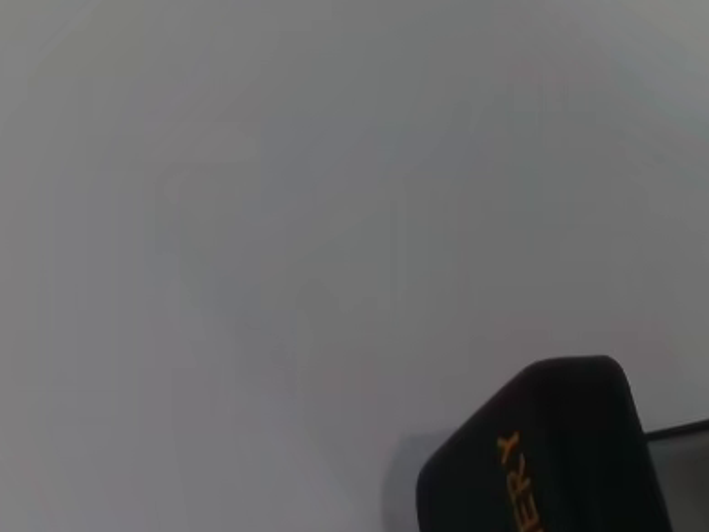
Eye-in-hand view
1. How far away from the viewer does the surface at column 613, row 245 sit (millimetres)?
Around 294 mm
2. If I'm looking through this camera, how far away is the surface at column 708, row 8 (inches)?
Around 12.8 in
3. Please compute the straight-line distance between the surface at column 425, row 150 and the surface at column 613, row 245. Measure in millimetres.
Around 59 mm
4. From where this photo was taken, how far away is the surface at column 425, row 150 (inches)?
Around 12.3 in
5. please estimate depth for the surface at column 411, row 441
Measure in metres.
Around 0.275 m
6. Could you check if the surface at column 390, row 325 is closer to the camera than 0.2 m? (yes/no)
No
